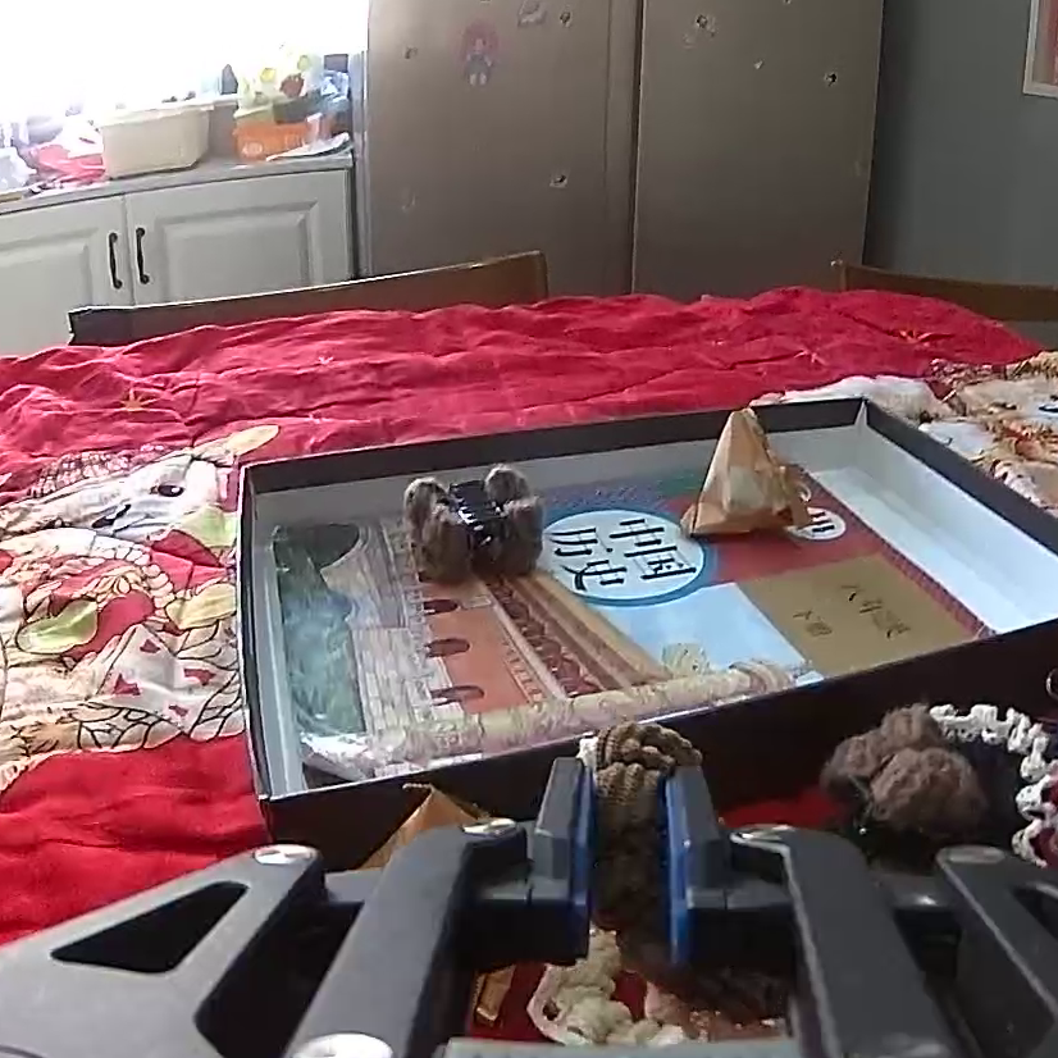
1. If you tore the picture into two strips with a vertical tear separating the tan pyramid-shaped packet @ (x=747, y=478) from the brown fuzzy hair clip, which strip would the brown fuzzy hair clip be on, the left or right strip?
left
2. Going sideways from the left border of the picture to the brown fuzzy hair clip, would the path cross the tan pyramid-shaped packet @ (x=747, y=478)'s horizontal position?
no
